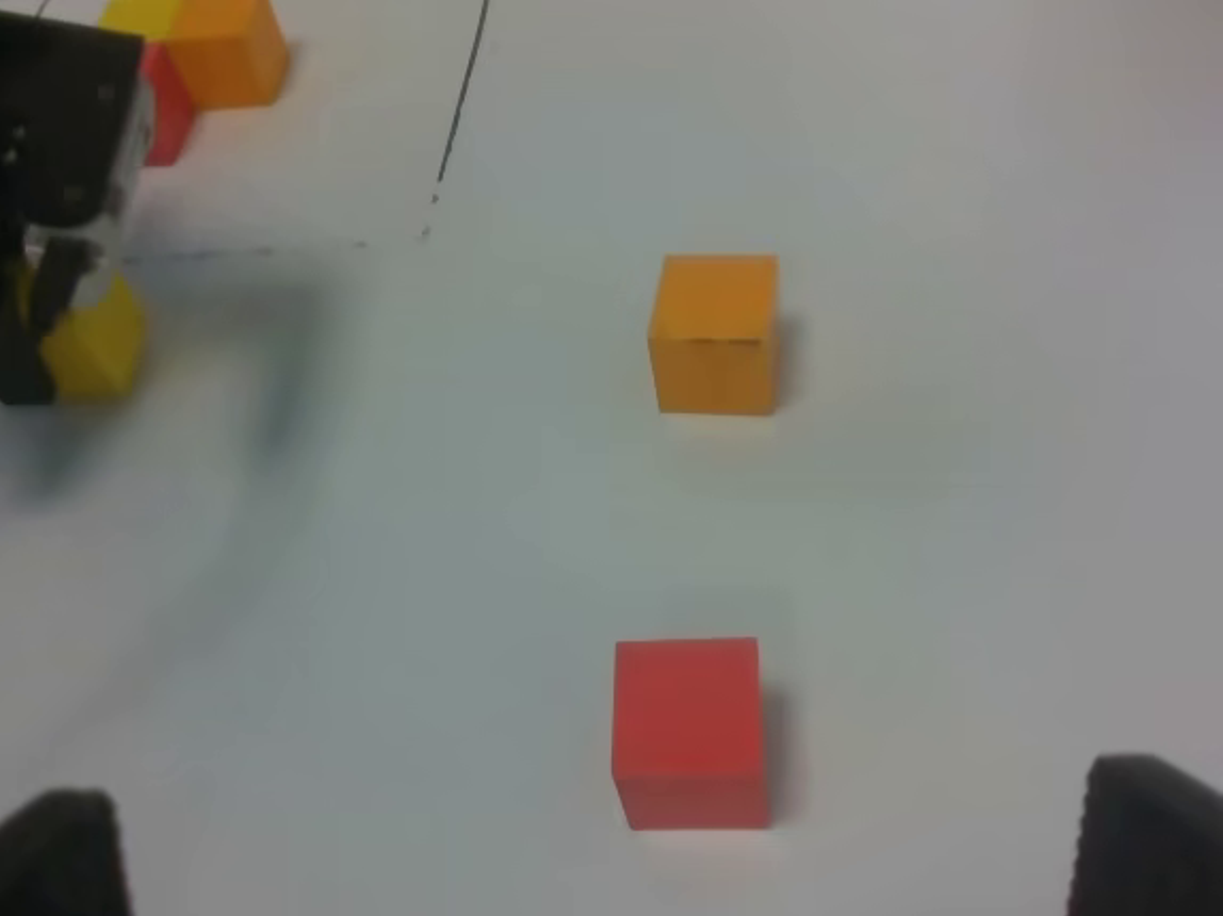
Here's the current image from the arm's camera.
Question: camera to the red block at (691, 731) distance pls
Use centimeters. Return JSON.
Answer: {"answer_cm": 35}

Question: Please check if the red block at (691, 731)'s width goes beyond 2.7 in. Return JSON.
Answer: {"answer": false}

